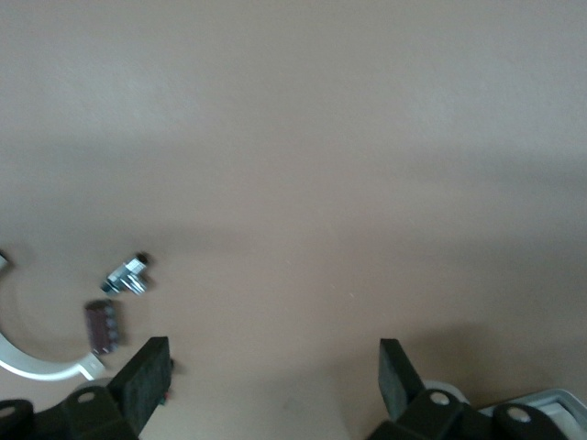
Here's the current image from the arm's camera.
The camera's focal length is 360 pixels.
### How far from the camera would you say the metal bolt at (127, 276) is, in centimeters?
40.3cm.

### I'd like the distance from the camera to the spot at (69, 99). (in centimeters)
37.0cm.

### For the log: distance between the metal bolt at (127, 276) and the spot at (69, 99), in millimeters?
199mm.

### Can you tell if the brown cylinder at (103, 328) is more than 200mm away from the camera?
Yes.

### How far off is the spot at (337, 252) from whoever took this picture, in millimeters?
406mm.

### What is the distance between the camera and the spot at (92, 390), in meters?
0.116m.

